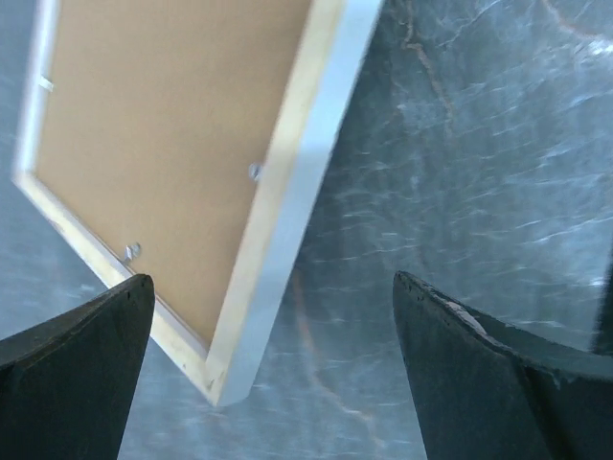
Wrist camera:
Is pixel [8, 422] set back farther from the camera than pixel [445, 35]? no
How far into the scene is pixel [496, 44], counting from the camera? 21.9 cm
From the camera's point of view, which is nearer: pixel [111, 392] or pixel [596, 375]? pixel [596, 375]
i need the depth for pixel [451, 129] 23.1 cm
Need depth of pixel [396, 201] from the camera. 24.7 cm
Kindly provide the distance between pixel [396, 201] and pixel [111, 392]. 18.5 cm
